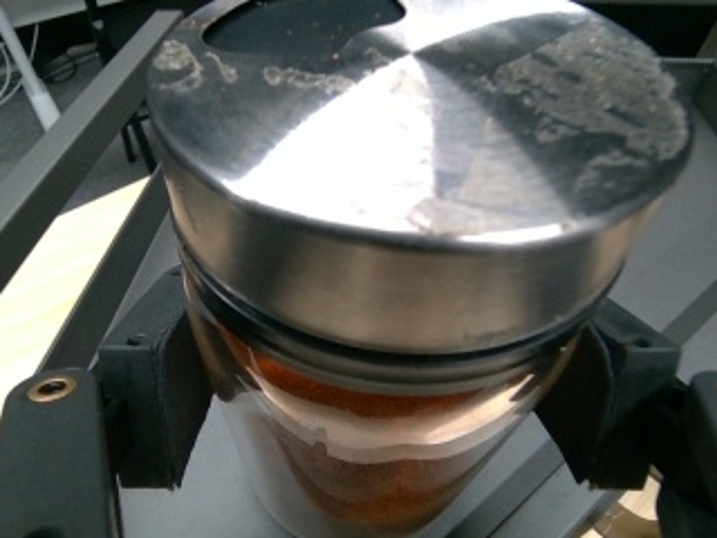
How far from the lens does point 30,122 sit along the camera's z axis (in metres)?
1.708

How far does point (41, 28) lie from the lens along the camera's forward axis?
6.076ft

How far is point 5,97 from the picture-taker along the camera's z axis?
1.802 metres

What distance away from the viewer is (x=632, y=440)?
0.076 m

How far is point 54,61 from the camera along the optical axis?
6.397ft

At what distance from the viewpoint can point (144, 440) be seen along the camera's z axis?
0.069 meters

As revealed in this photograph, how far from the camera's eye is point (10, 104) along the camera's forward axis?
177.4cm
